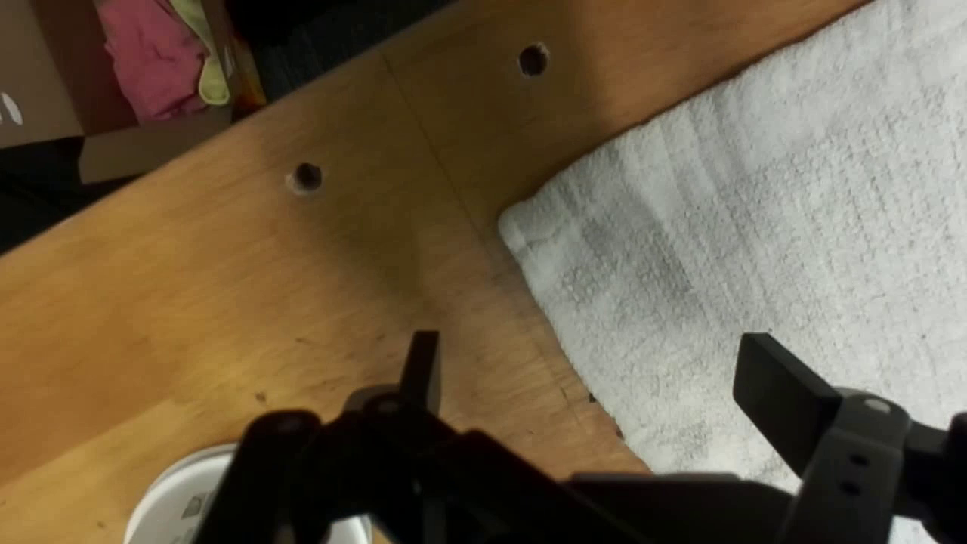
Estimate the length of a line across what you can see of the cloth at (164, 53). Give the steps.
Actual span: about 15.6 cm
Edge pixels: (113, 64), (203, 46)
Apparent span = sqrt((203 - 113)^2 + (64 - 46)^2) = 92 px
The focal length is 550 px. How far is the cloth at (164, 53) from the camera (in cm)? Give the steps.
Distance = focal length * actual span / apparent span = 550 * 15.6 / 92 = 93.3 cm
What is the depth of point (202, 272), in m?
0.186
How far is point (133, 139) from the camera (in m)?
0.858
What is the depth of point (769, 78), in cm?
17.8
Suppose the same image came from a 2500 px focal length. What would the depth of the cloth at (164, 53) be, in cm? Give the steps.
Distance = focal length * actual span / apparent span = 2500 * 15.6 / 92 = 423.9 cm
